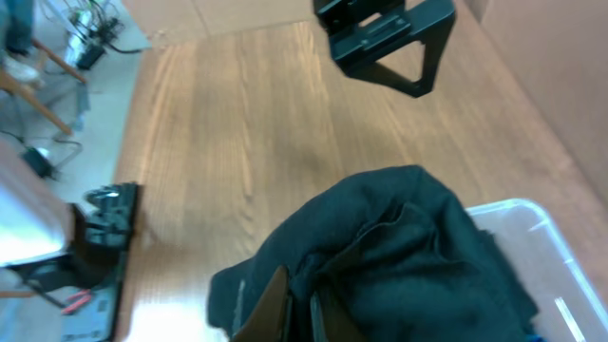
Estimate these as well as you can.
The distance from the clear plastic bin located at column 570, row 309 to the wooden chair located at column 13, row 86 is 258.3cm.
